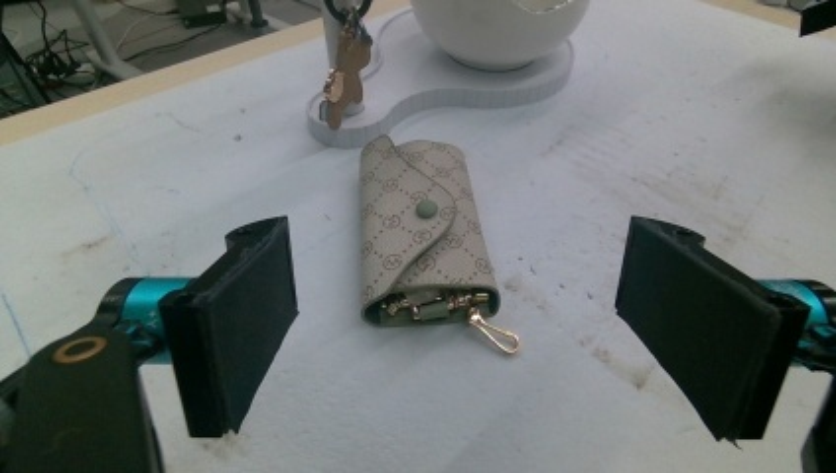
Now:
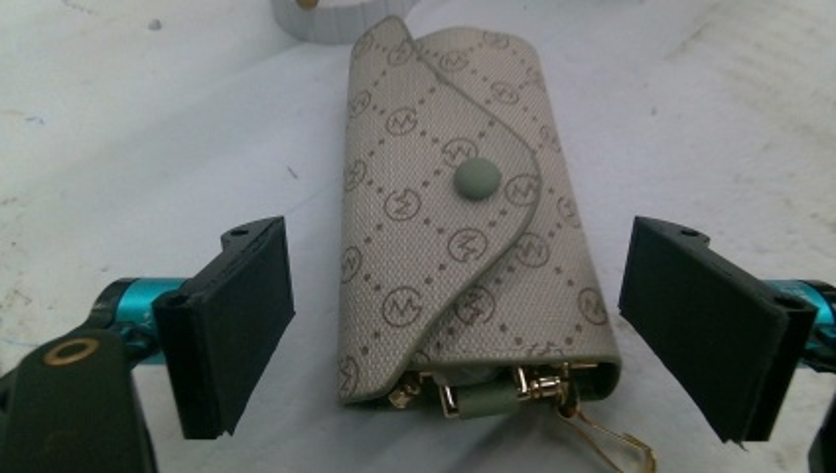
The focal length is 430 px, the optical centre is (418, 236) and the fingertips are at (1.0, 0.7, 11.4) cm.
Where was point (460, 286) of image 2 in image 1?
[418, 252]
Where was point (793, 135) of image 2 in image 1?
[607, 194]
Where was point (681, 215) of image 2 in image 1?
[542, 235]
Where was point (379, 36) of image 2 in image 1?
[377, 144]
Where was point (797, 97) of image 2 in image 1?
[611, 175]
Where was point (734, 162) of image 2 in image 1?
[574, 208]
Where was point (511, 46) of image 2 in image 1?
[447, 149]
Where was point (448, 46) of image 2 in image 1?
[413, 149]
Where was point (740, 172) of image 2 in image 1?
[576, 213]
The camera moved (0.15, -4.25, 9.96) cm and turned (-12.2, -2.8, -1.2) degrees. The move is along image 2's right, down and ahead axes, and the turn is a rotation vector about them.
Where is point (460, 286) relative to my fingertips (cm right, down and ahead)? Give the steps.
In image 1: (418, 252)
Lens distortion: small
Corrected for the turn = (418, 252) rotated by (12.2, 2.8, 1.2) degrees = (440, 160)
Shift in y = 160 - 286 = -126 px
Pixels from centre = 160 - 236 = -76 px
Depth = (focal length * move down - pixels from centre * move ahead) / shift = (430 * (-4.25) - (-76) * 9.96) / (-126) = (-1827.5 - (-756.96)) / (-126) = -1070.54 / (-126) = 8.5 cm
Right of the camera = (x - centre x) * depth / focal length = (460 - 418) * 8.5 / 430 = 0.8 cm
Down from the camera = (y - centre y) * depth / focal length = (286 - 236) * 8.5 / 430 = 1.0 cm
Offset = (right, down, depth) - fingertips = (0.8, 1.0, 8.5) - (1.0, 0.7, 11.4) = (-0.2, 0.3, -2.9) cm
Between the fingers? maybe
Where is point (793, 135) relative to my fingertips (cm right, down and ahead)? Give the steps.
In image 1: (607, 194)
Lens distortion: small
Corrected for the turn = (607, 194) rotated by (12.2, 2.8, 1.2) degrees = (644, 100)
Shift in x = 644 - 793 = -149 px
Pixels from centre = 644 - 418 = 226 px
Depth = (focal length * move right - pixels from centre * move ahead) / shift = (430 * 0.15 - 226 * 9.96) / (-149) = (64.5 - 2250.96) / (-149) = -2186.46 / (-149) = 14.7 cm
Right of the camera ≈ 13.0 cm
Down from the camera ≈ -3.5 cm
Offset = (right, down, depth) - fingertips = (13.0, -3.5, 14.7) - (1.0, 0.7, 11.4) = (12.0, -4.2, 3.3) cm
Between the fingers? no
